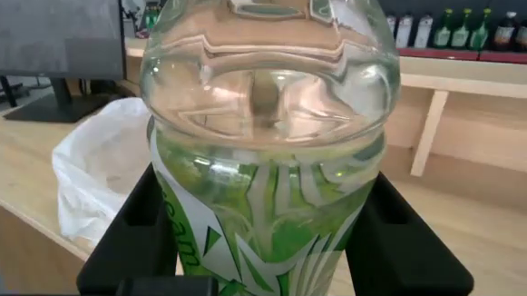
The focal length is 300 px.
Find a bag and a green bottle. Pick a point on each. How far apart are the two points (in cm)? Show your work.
Bag: at (101, 157), depth: about 51.9 cm
Green bottle: at (479, 34), depth: about 147.9 cm
Gap in the image plane: about 159.1 cm
Depth gap = 147.9 - 51.9 = 96.0 cm
Total distance = sqrt(gap in the image plane^2 + depth gap^2) = sqrt(159.1^2 + 96.0^2) = 185.8 cm
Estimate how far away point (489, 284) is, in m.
0.324
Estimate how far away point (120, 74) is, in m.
0.760
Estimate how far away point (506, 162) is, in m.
0.491
